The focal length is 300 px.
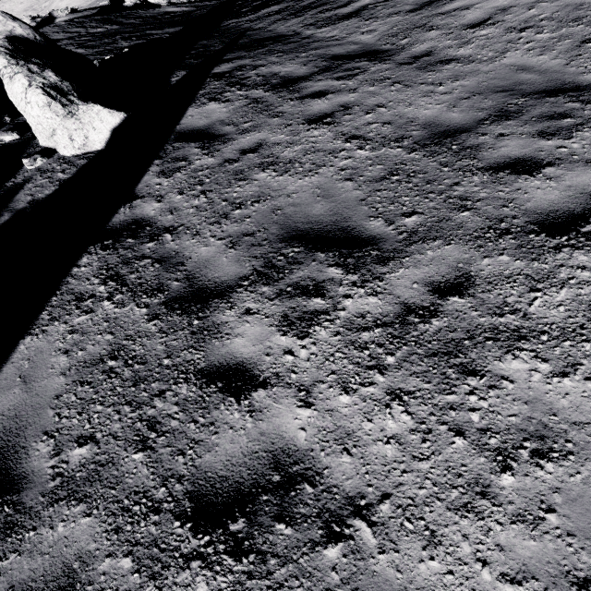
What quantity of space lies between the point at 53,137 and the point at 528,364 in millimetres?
9097

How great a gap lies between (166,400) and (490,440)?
9.27 feet

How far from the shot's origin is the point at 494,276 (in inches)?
112

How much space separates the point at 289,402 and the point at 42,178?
22.4 ft

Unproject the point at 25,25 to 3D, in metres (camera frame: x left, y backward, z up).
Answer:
(5.76, -6.30, 5.76)

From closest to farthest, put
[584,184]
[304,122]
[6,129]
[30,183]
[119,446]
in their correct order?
[119,446]
[584,184]
[304,122]
[30,183]
[6,129]

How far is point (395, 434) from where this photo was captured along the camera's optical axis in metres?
2.38

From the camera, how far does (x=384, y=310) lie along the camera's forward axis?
2936mm

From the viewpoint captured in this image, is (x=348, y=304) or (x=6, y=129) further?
(x=6, y=129)

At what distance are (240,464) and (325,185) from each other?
3617mm

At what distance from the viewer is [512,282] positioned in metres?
2.77

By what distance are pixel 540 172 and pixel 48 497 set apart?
238 inches

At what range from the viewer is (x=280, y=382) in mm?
2824

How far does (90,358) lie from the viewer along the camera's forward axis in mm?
3318

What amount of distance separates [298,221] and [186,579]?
3.64m

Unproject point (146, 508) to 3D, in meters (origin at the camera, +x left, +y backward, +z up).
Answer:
(1.22, -2.42, -1.74)

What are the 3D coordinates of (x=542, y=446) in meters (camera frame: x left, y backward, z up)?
(-1.78, -2.13, -1.09)

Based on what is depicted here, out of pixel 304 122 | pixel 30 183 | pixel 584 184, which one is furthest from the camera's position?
pixel 30 183

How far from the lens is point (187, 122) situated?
21.2 ft

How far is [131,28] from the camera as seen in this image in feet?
49.3

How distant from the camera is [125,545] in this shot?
2.30 metres

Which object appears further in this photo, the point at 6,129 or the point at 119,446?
the point at 6,129

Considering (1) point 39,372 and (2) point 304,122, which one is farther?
(2) point 304,122
